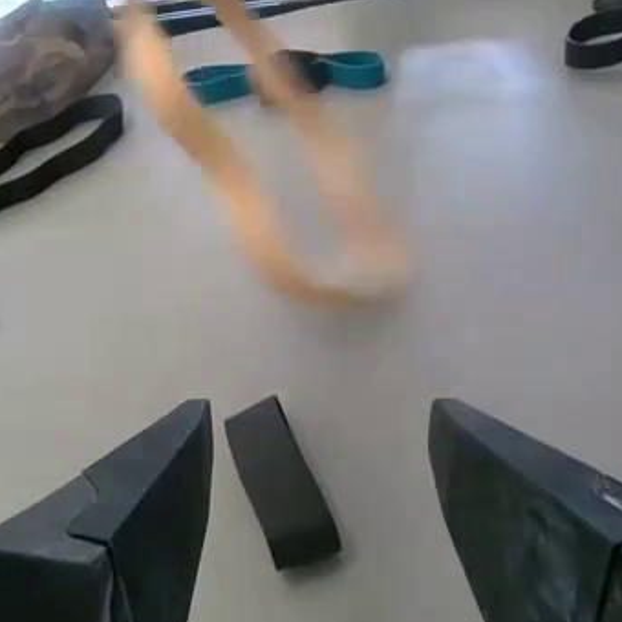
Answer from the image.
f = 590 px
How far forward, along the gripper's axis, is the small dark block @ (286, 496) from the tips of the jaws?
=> 0.045 m
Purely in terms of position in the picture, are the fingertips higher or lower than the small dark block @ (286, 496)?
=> higher
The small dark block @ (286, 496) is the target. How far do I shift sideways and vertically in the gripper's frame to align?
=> 0.004 m left / 0.047 m down
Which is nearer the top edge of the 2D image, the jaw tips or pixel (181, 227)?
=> pixel (181, 227)
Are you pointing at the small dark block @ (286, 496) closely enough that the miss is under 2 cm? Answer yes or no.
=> no
